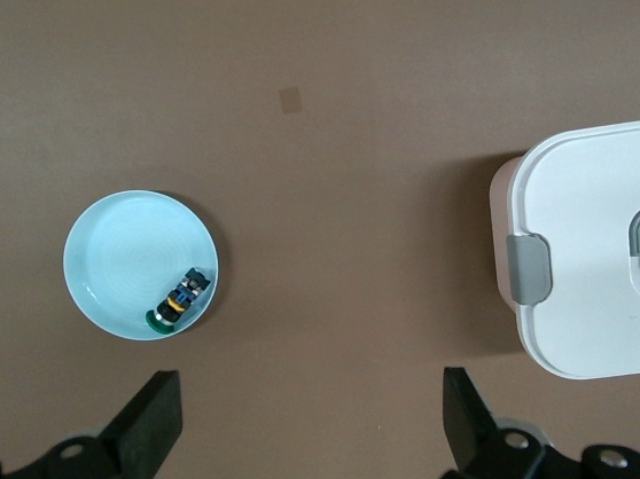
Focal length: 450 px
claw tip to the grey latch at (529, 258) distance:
0.295 m
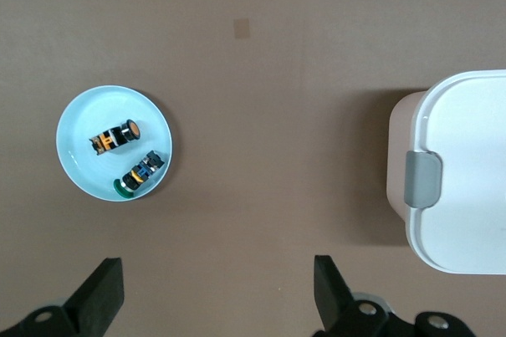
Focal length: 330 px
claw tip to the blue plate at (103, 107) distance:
0.429 m
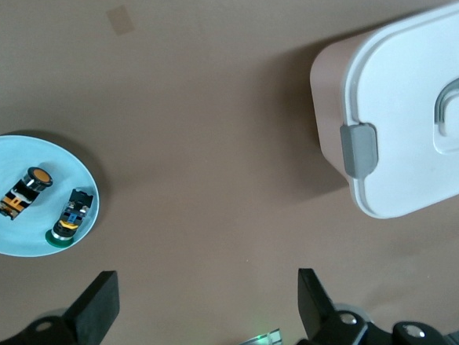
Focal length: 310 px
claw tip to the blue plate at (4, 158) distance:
0.370 m
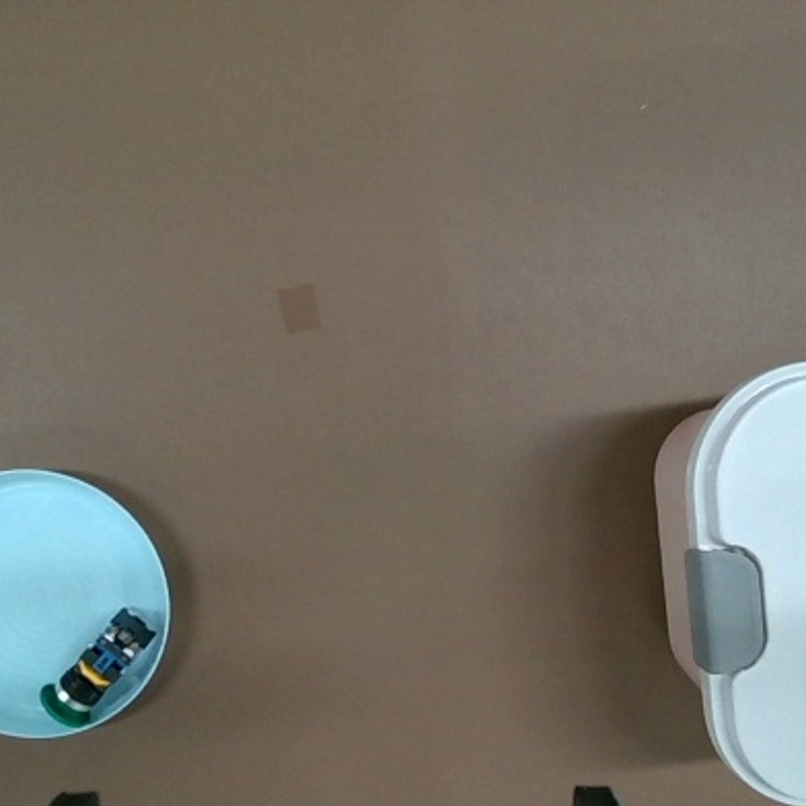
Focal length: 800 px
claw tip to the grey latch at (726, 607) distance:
0.297 m
